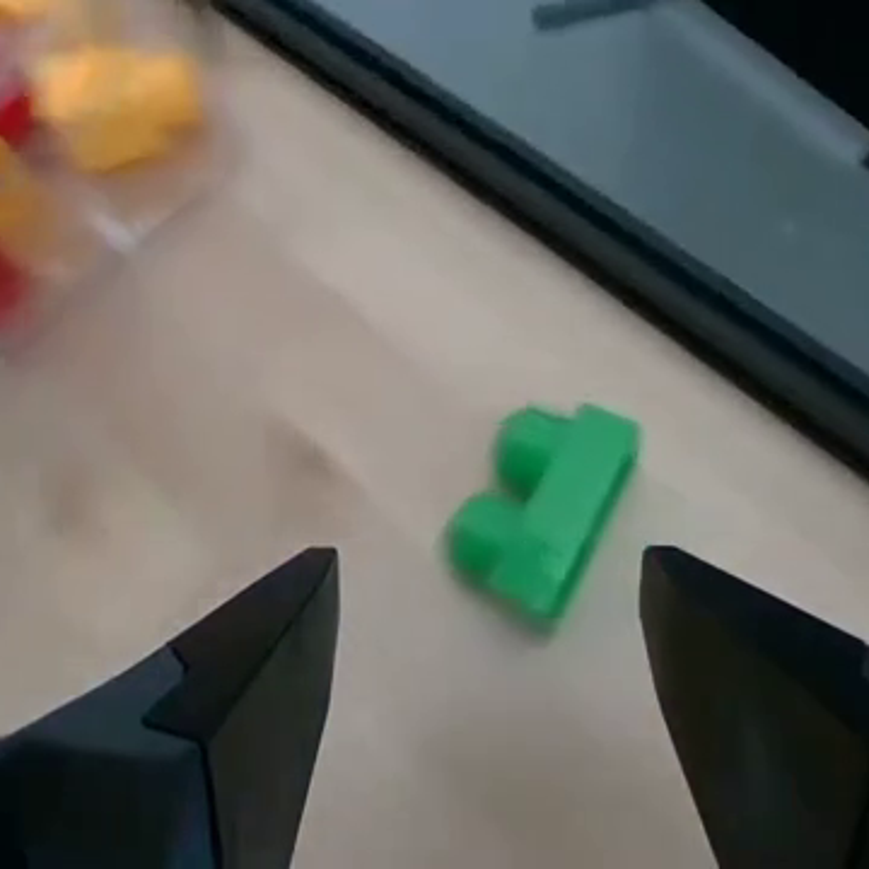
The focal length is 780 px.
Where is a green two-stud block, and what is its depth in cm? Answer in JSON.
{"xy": [544, 510], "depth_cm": 22.5}
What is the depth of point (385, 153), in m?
0.320
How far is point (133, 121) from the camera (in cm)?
30.7
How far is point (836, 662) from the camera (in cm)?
7.0
